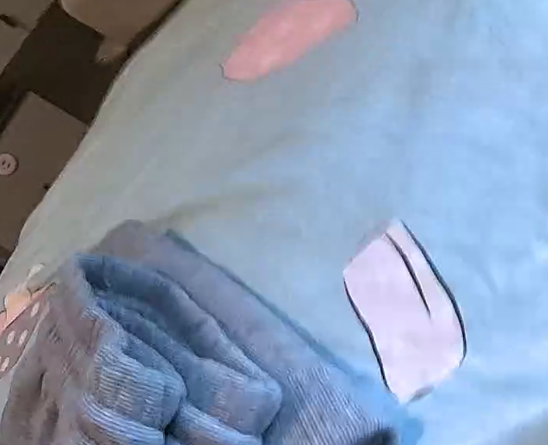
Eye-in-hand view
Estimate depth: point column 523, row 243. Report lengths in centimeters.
It's 18.6 centimeters away.

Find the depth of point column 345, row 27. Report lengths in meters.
Around 0.356 meters.

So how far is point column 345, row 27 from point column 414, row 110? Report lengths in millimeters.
Straight line: 117 millimeters.

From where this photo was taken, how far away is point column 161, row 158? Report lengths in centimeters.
Estimated at 44.2 centimeters.

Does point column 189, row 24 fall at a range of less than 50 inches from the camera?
yep

